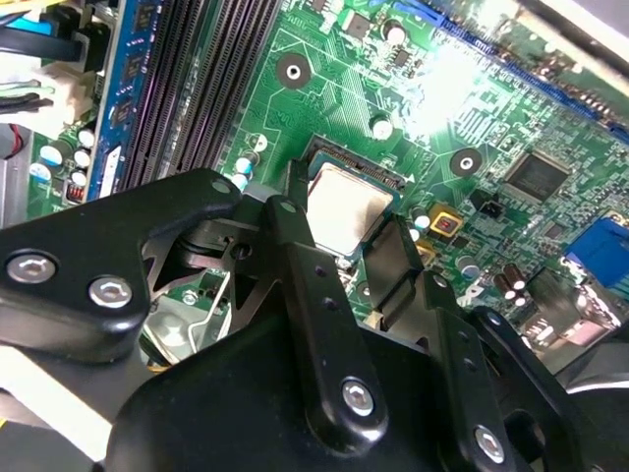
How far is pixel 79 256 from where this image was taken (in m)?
0.07

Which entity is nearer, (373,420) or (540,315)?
(373,420)

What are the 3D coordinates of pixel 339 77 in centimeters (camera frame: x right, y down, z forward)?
(0.9, -5.5, 13.6)

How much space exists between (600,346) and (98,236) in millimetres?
158

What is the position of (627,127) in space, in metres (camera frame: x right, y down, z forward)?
(0.090, -0.030, 0.110)

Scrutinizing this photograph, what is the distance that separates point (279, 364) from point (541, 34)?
2.84 inches

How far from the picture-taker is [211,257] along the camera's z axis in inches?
4.15

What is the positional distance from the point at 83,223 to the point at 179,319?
15.5 centimetres

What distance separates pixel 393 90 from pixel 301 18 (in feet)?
0.13

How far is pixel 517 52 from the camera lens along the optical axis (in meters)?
0.10

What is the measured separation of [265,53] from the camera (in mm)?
132

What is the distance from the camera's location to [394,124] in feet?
0.48

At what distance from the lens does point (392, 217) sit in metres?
0.15

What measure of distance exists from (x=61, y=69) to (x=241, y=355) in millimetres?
114

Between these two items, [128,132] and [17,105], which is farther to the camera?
[128,132]

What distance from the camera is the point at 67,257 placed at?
6.5cm

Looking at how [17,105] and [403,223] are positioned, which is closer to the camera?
[17,105]

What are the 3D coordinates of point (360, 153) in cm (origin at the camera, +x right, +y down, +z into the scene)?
(1.8, -3.1, 15.2)

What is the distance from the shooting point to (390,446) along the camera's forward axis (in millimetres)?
65

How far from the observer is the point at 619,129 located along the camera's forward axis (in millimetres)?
133

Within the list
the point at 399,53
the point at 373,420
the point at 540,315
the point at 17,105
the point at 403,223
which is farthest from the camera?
the point at 540,315

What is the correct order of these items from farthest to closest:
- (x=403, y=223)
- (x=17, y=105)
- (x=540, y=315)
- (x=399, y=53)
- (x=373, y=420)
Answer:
(x=540, y=315) → (x=403, y=223) → (x=399, y=53) → (x=17, y=105) → (x=373, y=420)

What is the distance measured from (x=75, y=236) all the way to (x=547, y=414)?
0.11 meters
